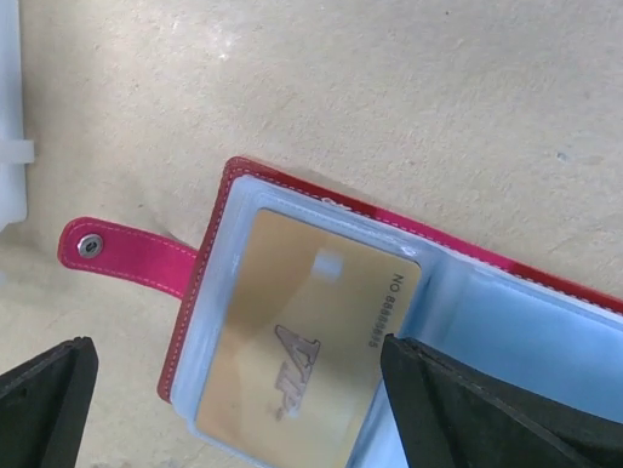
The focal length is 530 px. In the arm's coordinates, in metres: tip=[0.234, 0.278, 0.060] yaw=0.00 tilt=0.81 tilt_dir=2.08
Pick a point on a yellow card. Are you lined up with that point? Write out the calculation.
Yellow card: at (321, 298)
Where the gripper would land if it went straight down: (280, 337)
Offset right in the image ≈ 0.014 m
Offset up in the image ≈ 0.014 m
Image right, in the arm's axes = (cos(yaw), sin(yaw)) = (cos(0.00), sin(0.00)) = (1.000, 0.000)
Image up, in the arm's axes = (-sin(yaw), cos(yaw)) = (0.000, 1.000)
Move = offset right · image right + offset up · image up = 0.014 · (1.000, 0.000) + 0.014 · (0.000, 1.000) = (0.014, 0.014) m
New position = tip + move = (0.234, 0.278) + (0.014, 0.014) = (0.248, 0.292) m
Length of the move = √(0.014² + 0.014²) = 0.01980 m
Lined up (within 0.02 m)? 0.01980 < 0.02, so yes
